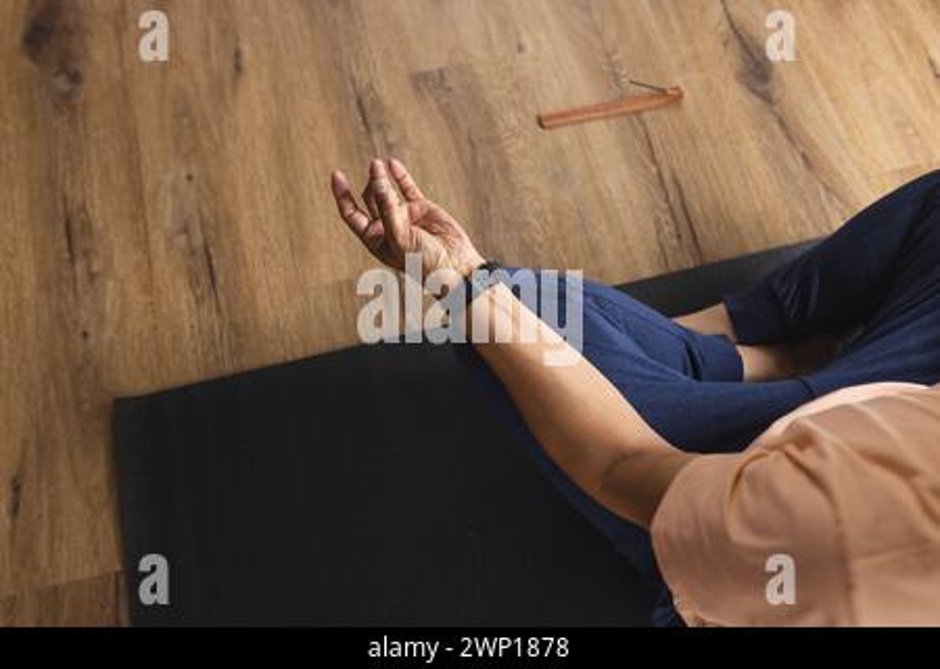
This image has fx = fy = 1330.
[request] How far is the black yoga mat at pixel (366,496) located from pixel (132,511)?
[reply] about 1.1 feet
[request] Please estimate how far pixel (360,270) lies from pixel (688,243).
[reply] about 1.6 feet
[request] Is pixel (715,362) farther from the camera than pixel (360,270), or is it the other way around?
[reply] pixel (360,270)
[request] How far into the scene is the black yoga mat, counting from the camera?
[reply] about 6.0 feet
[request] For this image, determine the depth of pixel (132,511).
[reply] about 6.0 feet
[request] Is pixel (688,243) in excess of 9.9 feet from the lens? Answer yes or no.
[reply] no
